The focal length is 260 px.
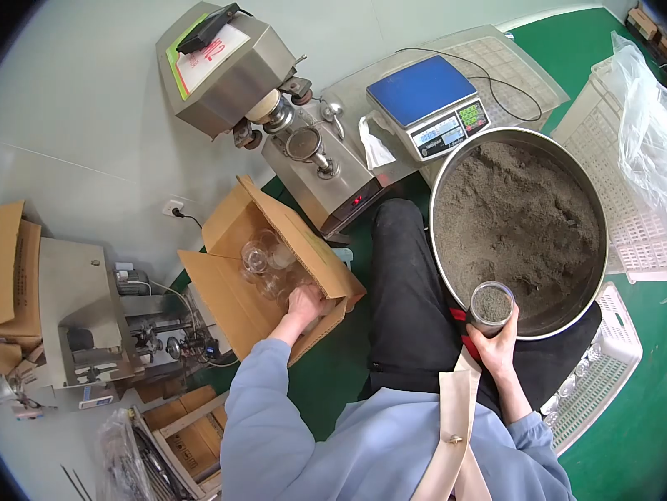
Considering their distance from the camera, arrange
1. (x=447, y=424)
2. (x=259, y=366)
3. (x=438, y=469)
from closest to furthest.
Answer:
(x=438, y=469)
(x=447, y=424)
(x=259, y=366)

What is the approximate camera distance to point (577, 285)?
0.473 metres

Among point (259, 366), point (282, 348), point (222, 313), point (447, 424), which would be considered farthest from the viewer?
point (222, 313)

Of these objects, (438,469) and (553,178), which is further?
(553,178)

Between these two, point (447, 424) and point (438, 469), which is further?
point (447, 424)

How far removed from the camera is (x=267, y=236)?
88.5 centimetres

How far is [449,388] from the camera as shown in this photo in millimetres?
358

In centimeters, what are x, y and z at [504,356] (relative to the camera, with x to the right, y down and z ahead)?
(31.2, 19.1, 36.7)

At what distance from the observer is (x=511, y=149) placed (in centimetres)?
56.4

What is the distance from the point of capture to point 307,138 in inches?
23.72

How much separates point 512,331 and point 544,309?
355 millimetres

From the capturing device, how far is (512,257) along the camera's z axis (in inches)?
25.46

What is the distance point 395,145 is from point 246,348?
694 mm

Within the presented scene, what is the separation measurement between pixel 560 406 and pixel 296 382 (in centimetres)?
133.3

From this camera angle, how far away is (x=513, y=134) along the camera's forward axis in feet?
1.758

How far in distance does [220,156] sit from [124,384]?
102.4cm

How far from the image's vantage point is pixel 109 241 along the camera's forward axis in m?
0.930

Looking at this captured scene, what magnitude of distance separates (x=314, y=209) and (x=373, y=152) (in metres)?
0.254

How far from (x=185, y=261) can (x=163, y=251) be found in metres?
0.743

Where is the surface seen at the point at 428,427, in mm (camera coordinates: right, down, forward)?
(129, 241, 276)

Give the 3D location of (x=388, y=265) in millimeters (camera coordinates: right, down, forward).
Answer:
(106, 29, 496)

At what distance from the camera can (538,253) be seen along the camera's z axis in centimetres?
57.8
